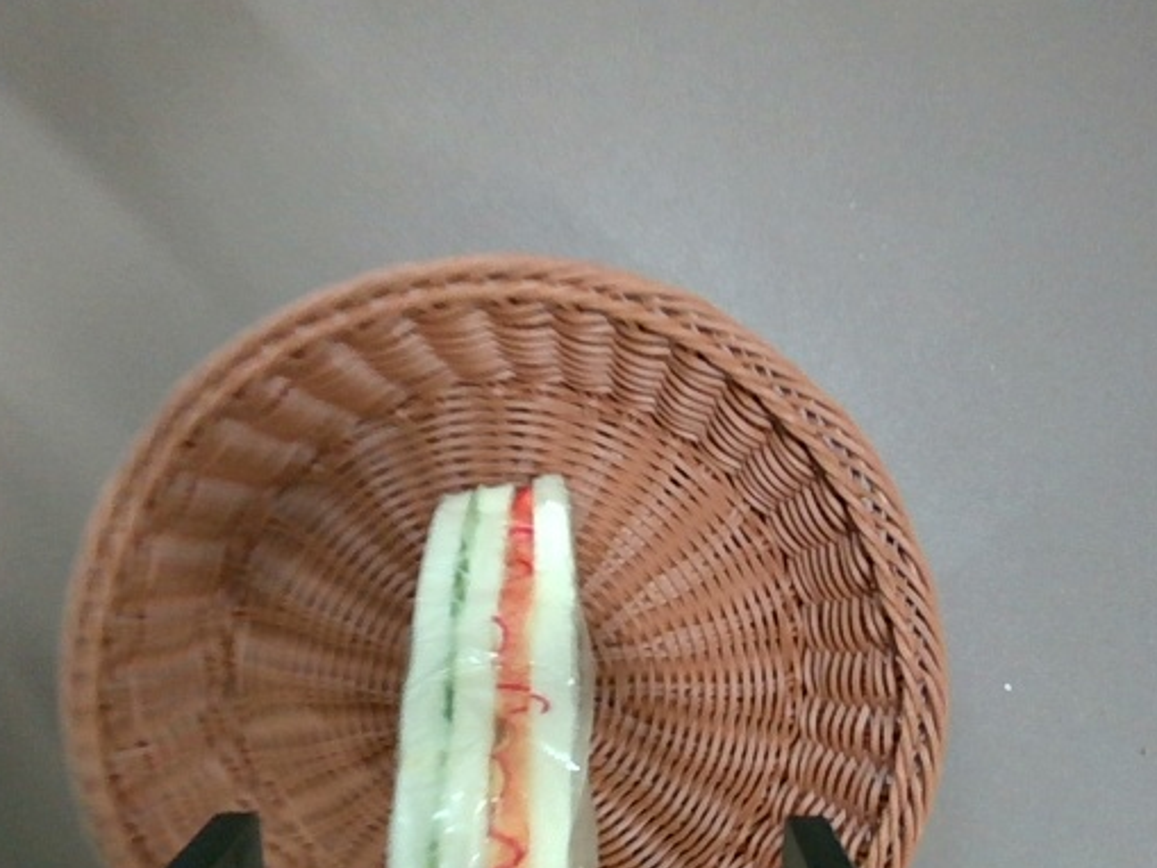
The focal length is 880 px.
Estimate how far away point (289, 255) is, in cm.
32.7
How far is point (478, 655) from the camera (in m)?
0.258
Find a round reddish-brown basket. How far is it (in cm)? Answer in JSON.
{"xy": [762, 612], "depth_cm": 32.7}
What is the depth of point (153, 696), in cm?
31.3
